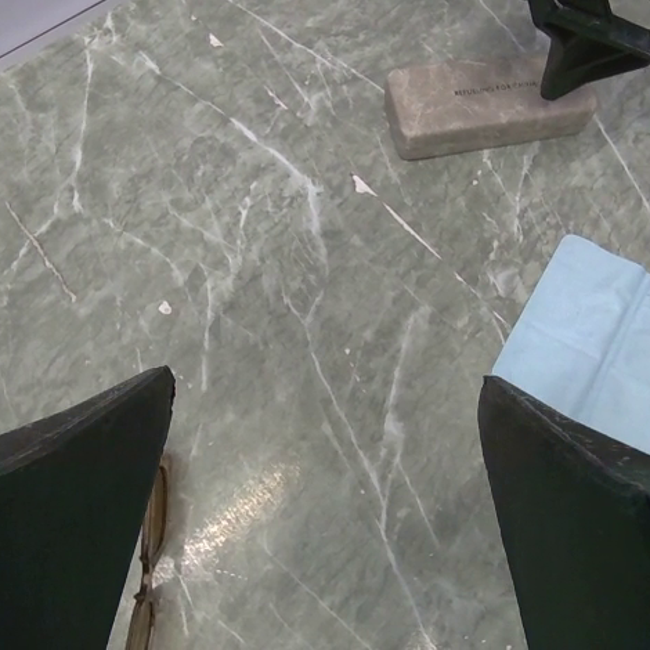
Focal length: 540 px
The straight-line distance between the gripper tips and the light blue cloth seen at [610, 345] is 31.0 centimeters.
